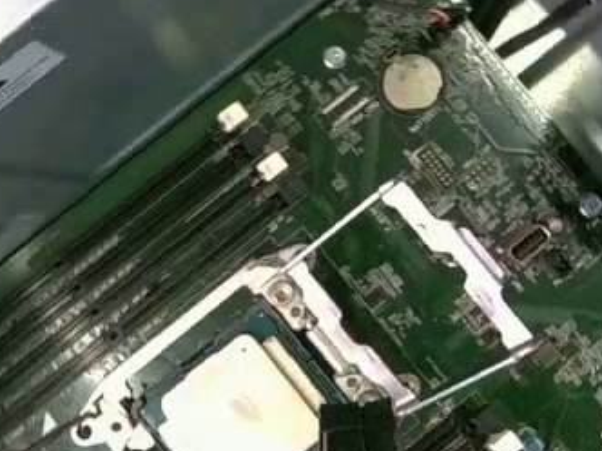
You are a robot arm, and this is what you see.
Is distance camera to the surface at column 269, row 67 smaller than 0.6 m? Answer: Yes.
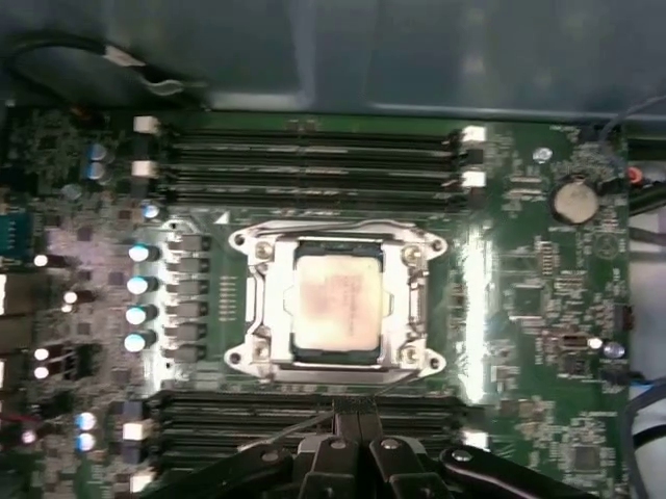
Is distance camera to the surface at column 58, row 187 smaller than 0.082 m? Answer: No.
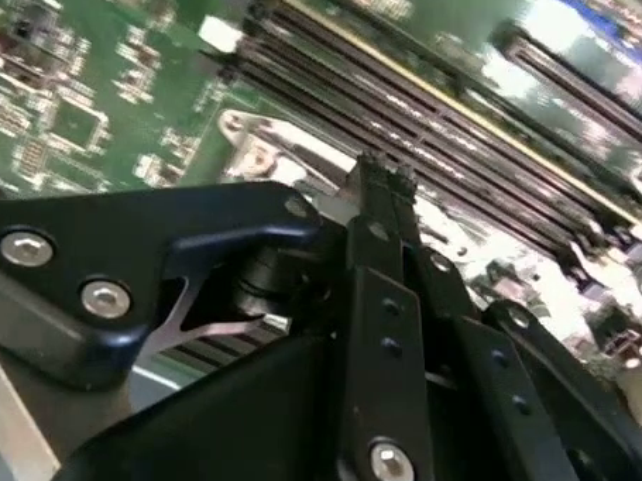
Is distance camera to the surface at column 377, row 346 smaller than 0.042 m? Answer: No.
